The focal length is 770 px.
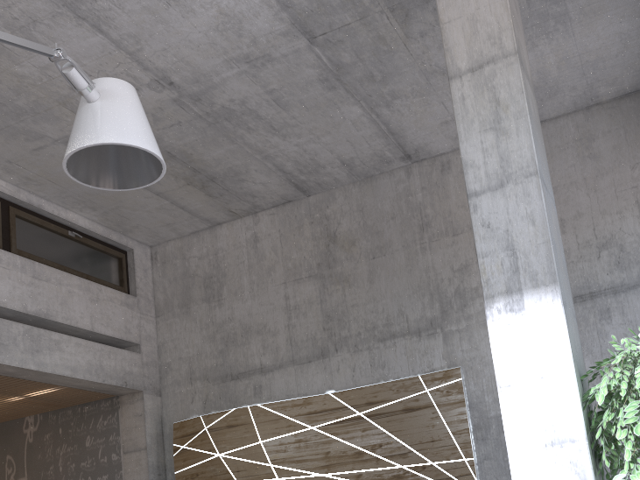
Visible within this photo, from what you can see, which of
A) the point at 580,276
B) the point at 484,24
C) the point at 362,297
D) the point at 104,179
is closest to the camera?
the point at 104,179

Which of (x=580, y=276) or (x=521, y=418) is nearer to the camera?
(x=521, y=418)

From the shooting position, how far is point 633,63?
716 centimetres

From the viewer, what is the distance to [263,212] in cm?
918

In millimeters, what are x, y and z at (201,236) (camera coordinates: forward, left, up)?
(9481, 1414, 20)

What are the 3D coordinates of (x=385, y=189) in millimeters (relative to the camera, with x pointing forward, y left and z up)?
(8540, -714, 530)

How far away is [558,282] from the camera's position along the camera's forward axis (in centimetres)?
397

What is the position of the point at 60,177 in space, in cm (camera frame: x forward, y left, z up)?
(801, 256, 59)

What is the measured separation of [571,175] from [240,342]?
399 centimetres

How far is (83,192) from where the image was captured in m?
8.33

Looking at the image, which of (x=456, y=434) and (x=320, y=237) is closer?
(x=456, y=434)

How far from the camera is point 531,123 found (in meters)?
4.37

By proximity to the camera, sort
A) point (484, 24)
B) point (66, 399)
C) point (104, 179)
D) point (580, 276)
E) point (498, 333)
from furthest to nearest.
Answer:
point (66, 399) > point (580, 276) > point (484, 24) > point (498, 333) > point (104, 179)

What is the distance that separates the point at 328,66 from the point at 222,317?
11.3 feet

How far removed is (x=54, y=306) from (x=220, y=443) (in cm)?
221

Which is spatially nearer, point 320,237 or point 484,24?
point 484,24

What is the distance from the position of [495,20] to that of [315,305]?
4478 mm

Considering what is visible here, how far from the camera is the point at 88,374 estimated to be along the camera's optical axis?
320 inches

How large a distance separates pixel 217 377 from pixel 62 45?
4.01 m

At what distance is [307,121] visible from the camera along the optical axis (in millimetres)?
7508

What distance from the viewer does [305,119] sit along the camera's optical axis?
7.48 meters

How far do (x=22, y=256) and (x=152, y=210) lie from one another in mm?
1535

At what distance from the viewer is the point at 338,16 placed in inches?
244
